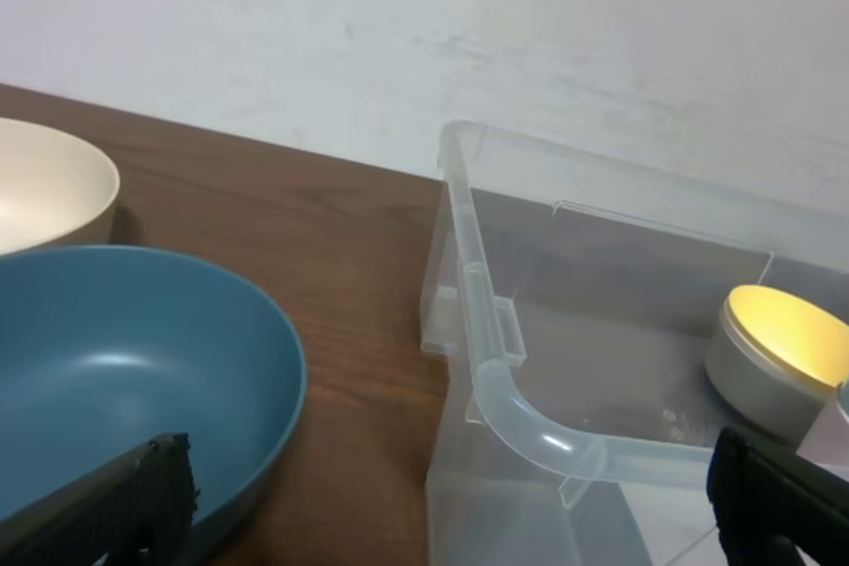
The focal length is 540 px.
Operator: To find the yellow bowl at x=806, y=341 in a copy of this photo flipped top-to-bottom, should you look on the left or right?
A: left
B: right
Robot: B
Operator: Would someone who claims the blue bowl at x=87, y=348 lies right of the image centre be mistaken?
A: yes
B: no
Robot: A
Operator: Of two statements, 'the blue bowl at x=87, y=348 is left of the centre' and 'the blue bowl at x=87, y=348 is right of the centre', which is false, the first or the second?
A: the second
B: the first
Robot: A
